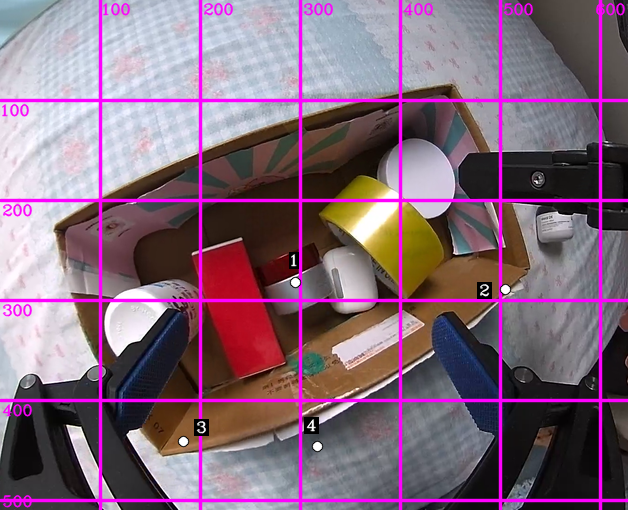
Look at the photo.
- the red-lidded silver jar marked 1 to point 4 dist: 187 mm
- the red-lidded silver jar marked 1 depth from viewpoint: 209 mm
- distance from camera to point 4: 254 mm
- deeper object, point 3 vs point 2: Point 2
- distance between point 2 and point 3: 256 mm
